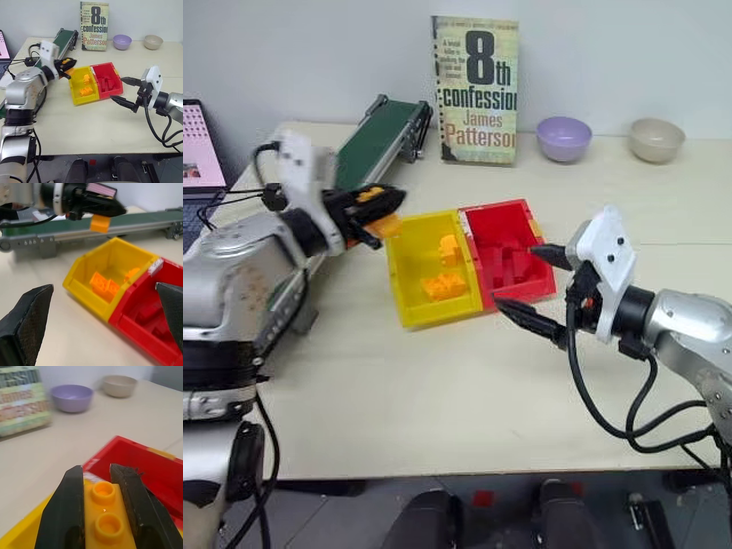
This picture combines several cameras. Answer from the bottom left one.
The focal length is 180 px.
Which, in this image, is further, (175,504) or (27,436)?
(27,436)

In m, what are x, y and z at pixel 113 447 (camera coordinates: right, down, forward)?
(0.034, -0.016, 0.290)

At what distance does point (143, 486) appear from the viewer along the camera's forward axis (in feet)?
0.238

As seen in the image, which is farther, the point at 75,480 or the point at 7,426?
the point at 7,426

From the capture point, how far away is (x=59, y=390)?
57.5 cm

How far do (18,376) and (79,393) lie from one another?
233mm

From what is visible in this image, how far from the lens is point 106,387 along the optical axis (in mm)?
669

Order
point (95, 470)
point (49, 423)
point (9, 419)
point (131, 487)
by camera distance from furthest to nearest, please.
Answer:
point (49, 423) > point (9, 419) > point (95, 470) > point (131, 487)

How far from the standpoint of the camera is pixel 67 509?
2.44 inches

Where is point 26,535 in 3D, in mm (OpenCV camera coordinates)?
(-64, 77, 175)

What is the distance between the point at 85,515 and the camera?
2.62 inches

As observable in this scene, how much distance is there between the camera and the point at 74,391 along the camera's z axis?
0.596m

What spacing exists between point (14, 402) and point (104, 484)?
406mm

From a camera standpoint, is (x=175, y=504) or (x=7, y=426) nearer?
(x=175, y=504)

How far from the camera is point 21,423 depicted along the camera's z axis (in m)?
0.425

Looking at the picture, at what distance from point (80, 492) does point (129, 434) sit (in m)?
0.428

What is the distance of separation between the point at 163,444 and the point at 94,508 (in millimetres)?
426

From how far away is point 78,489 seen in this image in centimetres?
7.1

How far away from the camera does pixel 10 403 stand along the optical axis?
15.87 inches

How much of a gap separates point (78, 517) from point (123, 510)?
19 millimetres

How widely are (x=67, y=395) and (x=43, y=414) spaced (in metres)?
0.174

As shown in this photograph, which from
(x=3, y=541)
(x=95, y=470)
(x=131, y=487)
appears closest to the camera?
(x=131, y=487)

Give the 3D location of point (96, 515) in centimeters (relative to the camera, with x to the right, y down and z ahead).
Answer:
(0.2, 2.1, 6.7)
